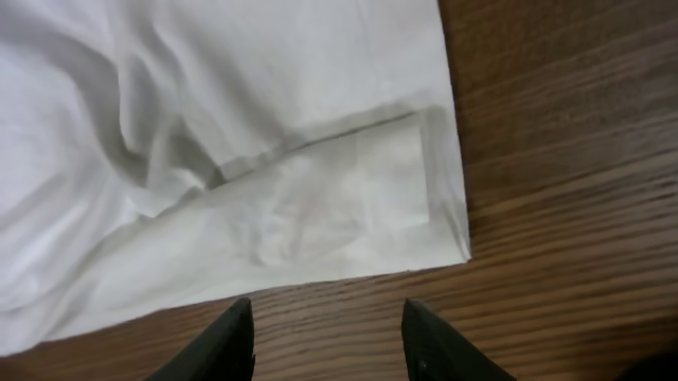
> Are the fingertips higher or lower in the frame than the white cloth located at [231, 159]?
In the frame, the fingertips appear lower than the white cloth located at [231, 159].
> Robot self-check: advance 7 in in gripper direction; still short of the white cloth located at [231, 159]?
Nope
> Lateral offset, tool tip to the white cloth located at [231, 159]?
Approximately 50 mm to the left.
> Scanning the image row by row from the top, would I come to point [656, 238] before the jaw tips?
Yep.
